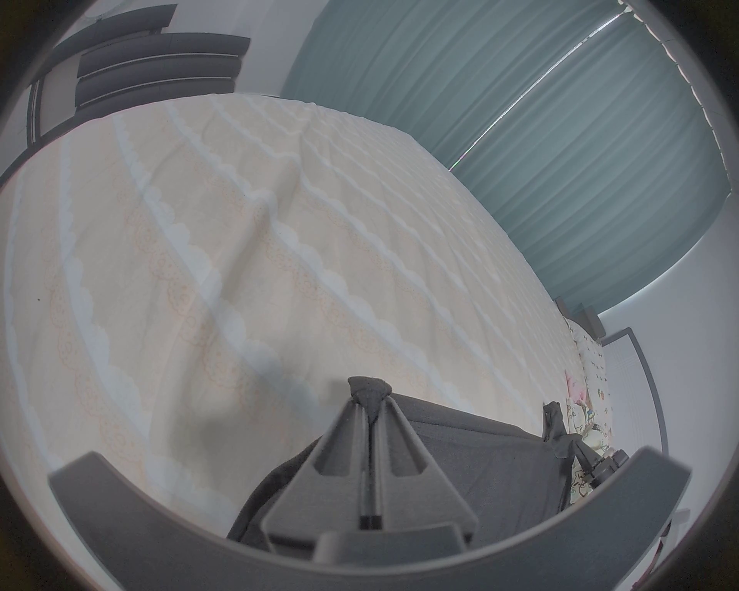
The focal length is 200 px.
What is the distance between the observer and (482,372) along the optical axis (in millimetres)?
207

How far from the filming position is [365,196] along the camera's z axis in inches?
9.85

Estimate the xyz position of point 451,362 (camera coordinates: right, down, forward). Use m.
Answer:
(0.082, 0.066, 0.185)

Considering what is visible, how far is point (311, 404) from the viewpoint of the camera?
10.5 cm

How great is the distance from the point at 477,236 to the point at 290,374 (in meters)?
0.51

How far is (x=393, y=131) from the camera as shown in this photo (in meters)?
0.72

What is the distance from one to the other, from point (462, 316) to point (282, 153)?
30.4cm

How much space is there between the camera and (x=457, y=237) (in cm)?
36.6

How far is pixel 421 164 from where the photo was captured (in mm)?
583

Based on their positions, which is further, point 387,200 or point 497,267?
point 497,267

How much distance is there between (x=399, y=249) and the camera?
228 millimetres

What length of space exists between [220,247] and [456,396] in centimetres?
22.8

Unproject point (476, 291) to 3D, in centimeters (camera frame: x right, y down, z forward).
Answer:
(17.1, -0.6, 29.4)

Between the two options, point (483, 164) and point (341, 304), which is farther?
point (483, 164)

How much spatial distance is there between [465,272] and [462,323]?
0.368 ft

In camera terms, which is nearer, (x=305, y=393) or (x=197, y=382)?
(x=197, y=382)

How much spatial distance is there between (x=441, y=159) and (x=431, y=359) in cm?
145.4

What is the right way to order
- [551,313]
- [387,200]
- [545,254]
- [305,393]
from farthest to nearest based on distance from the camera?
[545,254] > [551,313] > [387,200] > [305,393]

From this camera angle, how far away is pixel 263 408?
0.299 ft

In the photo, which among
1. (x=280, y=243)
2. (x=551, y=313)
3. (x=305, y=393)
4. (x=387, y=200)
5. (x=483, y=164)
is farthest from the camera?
(x=483, y=164)

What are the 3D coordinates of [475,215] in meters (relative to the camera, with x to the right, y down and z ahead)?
(0.367, -0.276, 0.613)

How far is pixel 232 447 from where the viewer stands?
2.86 inches

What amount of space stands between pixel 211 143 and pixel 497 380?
44.9cm
